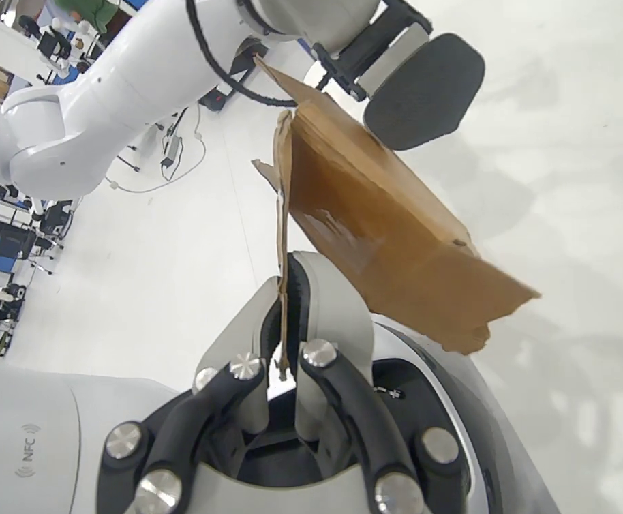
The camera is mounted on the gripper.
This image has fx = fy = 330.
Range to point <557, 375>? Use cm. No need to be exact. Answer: 25 centimeters.
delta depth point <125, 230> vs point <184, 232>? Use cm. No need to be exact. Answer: 57 centimeters.
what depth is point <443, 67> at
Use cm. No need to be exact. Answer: 17 centimeters.
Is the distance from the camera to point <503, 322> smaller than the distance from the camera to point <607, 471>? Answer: No.
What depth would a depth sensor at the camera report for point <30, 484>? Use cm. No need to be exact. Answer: 19 centimeters.
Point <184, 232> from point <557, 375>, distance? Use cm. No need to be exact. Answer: 199 centimeters.
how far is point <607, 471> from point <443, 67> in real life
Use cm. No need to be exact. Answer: 27 centimeters.
